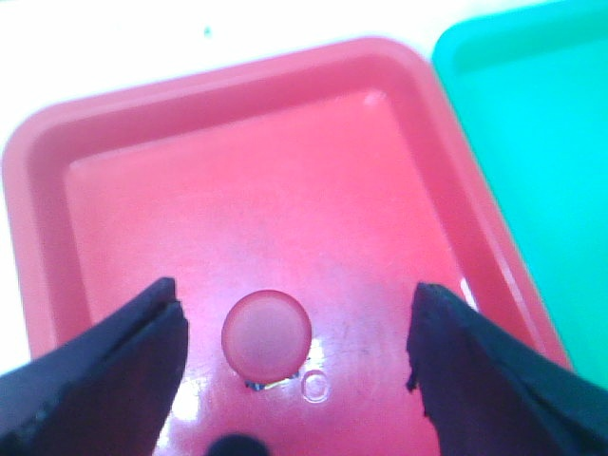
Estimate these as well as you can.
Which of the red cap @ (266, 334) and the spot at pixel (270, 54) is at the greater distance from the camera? The spot at pixel (270, 54), by depth.
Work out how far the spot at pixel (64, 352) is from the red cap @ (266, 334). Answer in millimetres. approx 124 millimetres
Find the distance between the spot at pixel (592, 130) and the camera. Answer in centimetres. Maybe 33.4 centimetres.
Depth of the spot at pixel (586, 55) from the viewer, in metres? Somewhere near 0.356 metres.
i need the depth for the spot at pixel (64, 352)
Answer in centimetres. It's about 7.4 centimetres away.
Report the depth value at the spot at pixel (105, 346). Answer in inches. It's 3.0 inches away.
